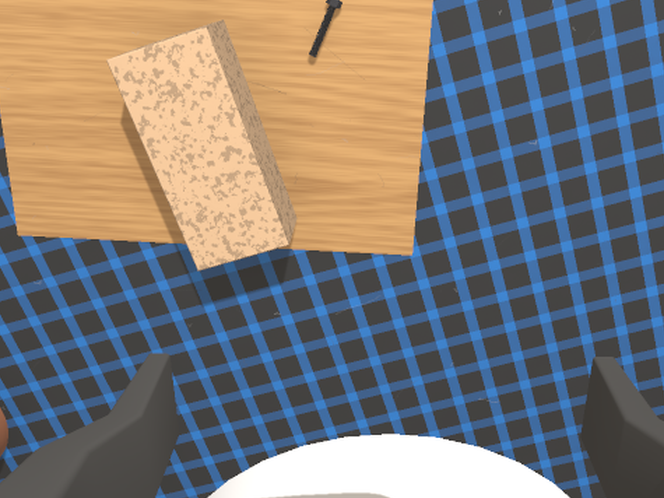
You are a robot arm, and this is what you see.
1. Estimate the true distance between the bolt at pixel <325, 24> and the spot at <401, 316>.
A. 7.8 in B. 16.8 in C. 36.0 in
A.
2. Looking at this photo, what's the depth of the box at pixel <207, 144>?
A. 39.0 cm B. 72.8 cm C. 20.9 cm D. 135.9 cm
A.
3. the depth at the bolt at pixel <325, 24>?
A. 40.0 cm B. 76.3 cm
A.
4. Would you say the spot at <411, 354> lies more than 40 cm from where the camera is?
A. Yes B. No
A.
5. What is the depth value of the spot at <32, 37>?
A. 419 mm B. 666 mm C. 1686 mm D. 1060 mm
A.
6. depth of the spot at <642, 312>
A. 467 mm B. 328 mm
A.
